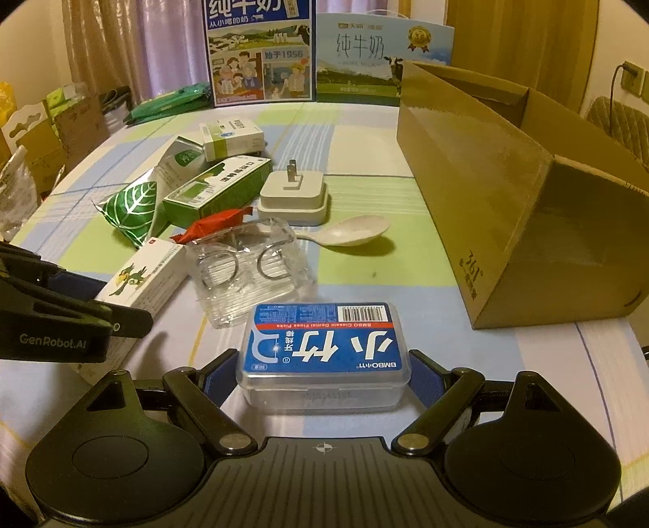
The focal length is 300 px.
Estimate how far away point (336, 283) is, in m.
0.224
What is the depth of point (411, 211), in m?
0.290
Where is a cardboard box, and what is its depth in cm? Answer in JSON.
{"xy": [537, 204], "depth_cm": 11.7}
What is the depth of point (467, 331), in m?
0.192
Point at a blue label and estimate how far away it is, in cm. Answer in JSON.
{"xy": [291, 338], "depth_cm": 13.4}
